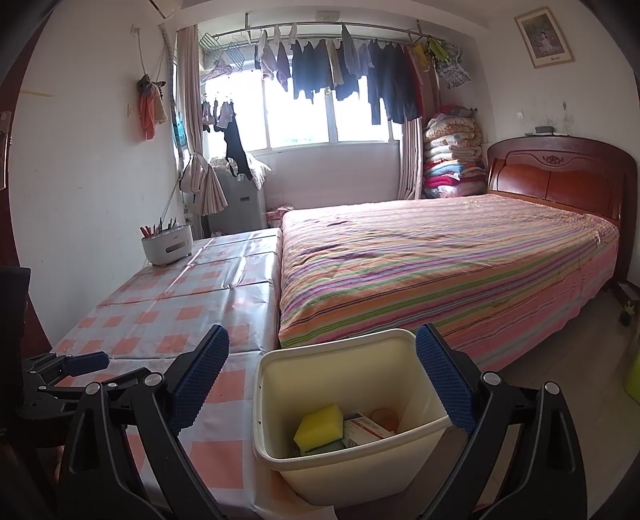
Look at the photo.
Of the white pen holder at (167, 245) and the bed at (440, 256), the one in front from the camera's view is the bed.
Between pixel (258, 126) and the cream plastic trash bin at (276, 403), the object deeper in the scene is pixel (258, 126).
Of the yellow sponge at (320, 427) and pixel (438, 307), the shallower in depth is the yellow sponge at (320, 427).
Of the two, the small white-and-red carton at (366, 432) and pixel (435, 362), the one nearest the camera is pixel (435, 362).
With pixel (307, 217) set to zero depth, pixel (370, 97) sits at 0.818 m.
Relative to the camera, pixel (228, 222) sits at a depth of 2.248 m.
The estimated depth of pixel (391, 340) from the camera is 0.326 m.
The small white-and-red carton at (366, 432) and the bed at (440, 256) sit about 0.453 m from each other.
